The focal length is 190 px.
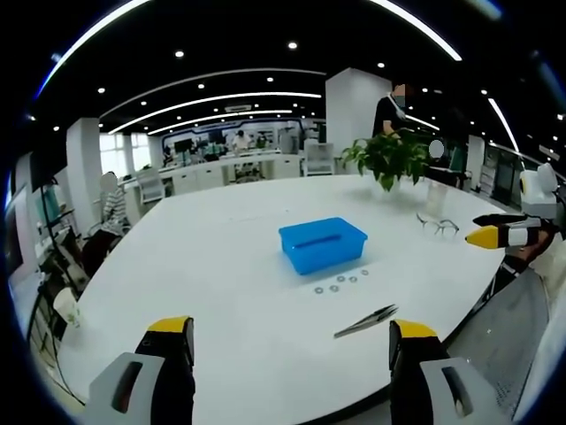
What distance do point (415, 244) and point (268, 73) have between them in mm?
4198

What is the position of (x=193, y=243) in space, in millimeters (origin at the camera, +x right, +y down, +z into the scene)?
(-283, 38, 470)

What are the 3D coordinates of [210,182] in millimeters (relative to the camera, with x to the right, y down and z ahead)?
(-1203, -686, 2450)

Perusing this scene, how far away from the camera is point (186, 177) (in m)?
2.303

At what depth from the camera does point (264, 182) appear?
1086 mm

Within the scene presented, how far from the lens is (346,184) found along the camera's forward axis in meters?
1.019

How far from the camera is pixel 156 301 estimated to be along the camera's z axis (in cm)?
27.5

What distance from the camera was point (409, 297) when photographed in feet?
0.912

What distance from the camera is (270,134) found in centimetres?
510.8

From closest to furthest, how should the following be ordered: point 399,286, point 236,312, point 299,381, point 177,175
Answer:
point 299,381, point 236,312, point 399,286, point 177,175

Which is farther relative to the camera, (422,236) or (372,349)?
(422,236)

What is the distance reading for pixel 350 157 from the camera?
737mm

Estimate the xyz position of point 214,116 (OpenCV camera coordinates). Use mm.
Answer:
(-2445, -3490, 4574)

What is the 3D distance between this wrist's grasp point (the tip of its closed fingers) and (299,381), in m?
0.138

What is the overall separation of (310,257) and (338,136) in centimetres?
352.3

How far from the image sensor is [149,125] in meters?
4.014

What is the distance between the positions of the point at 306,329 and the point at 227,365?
0.125 meters

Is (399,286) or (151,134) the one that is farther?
(151,134)

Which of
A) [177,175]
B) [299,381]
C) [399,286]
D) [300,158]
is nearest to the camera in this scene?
[299,381]

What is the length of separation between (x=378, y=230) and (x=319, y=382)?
44.7 cm

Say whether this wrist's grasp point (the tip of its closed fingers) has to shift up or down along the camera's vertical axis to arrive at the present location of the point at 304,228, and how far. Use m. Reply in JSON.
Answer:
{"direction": "up", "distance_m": 0.062}

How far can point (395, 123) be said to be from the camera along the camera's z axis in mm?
1244

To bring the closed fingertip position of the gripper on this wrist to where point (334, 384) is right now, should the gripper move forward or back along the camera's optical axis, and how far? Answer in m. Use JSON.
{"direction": "forward", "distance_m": 0.050}

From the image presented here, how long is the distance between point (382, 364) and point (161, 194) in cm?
306.1

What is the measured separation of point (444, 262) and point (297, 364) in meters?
0.414

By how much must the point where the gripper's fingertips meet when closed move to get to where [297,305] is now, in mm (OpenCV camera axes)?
(2, 65, 174)

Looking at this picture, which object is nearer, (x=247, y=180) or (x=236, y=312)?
(x=236, y=312)
